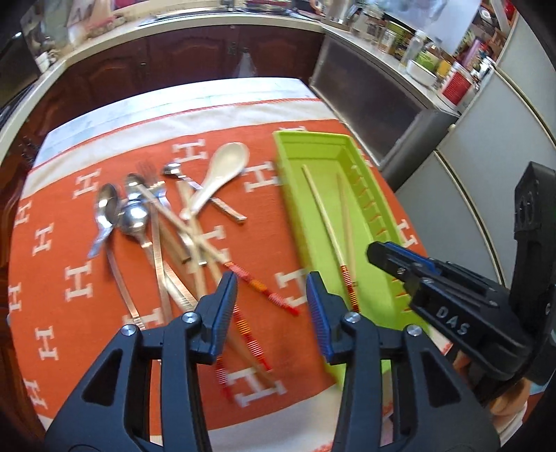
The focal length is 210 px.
Input: I'd like the distance from the camera to the spot at (232, 329). Roughly is fine.
Output: 187 mm
Input: the depth at the spot at (312, 95)? Roughly is fine.
Output: 439 mm
Input: Where along the depth axis is the spot at (377, 105), counting from the camera? Roughly is fine.
Output: 622 mm
Input: Estimate the camera's range to the spot at (220, 133). Roughly is fine.
Output: 314 mm
Input: Report the depth value at the spot at (379, 261). Roughly is fine.
Output: 151 mm
